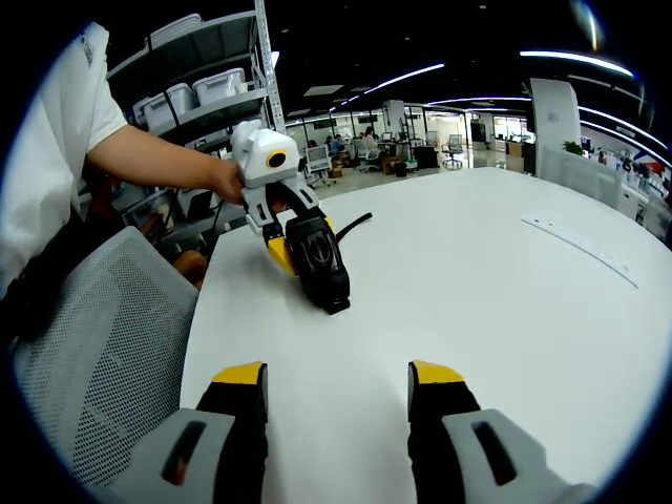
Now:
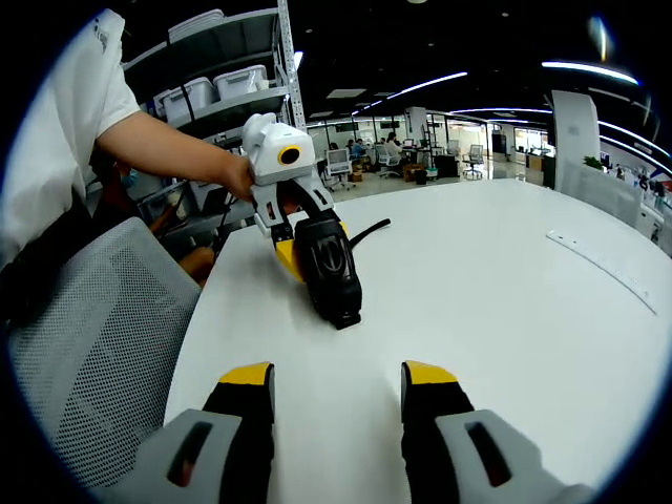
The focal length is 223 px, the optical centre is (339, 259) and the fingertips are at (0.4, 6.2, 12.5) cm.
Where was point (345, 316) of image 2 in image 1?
[336, 302]
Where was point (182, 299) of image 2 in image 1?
[181, 302]
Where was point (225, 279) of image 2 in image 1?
[221, 280]
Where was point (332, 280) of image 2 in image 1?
[322, 271]
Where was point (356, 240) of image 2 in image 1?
[341, 234]
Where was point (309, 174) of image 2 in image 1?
[294, 175]
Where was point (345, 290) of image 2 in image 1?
[335, 279]
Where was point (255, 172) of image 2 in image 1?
[245, 176]
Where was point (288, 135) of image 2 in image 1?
[274, 141]
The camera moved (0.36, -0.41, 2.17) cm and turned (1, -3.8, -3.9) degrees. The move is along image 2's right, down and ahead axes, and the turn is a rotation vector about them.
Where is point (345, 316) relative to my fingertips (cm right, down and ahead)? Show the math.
Same point in image 1: (336, 302)
Lens distortion: small
With the camera's turn undone = (336, 302) rotated by (-1, 3.8, 3.9) degrees = (348, 306)
Parallax in y = 306 - 316 = -10 px
Pixels from centre = 306 - 259 = 47 px
Depth = (focal length * move down - pixels from centre * move ahead) / parallax = (223 * (-0.41) - 47 * 2.17) / (-10) = (-91.43 - 101.99) / (-10) = -193.42 / (-10) = 19.3 cm
Right of the camera = (x - centre x) * depth / focal length = (345 - 339) * 19.3 / 223 = 0.5 cm
Down from the camera = (y - centre y) * depth / focal length = (316 - 259) * 19.3 / 223 = 4.9 cm
From the fingertips = (right, down, depth) - fingertips = (0.5, 4.9, 19.3) - (0.4, 6.2, 12.5) = (0.1, -1.3, 6.8) cm
Is that point where the fingertips would close? no
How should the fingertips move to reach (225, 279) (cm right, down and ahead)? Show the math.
Same point in image 1: (221, 280)
Lens distortion: too large to triangulate
Depth: about 31.3 cm
Right of the camera: about -17.8 cm
Down from the camera: about 3.2 cm
From the fingertips = (right, down, depth) - fingertips = (-17.8, 3.2, 31.3) - (0.4, 6.2, 12.5) = (-18.2, -3.0, 18.8) cm
Is that point where the fingertips would close? no
